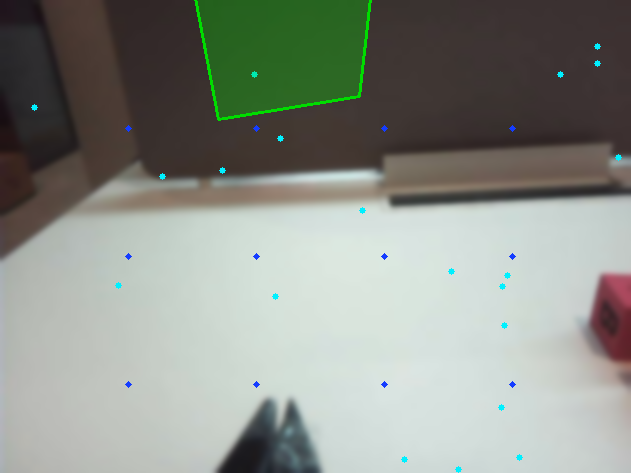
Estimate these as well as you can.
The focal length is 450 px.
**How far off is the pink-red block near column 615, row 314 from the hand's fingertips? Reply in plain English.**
34.2 centimetres, roughly.

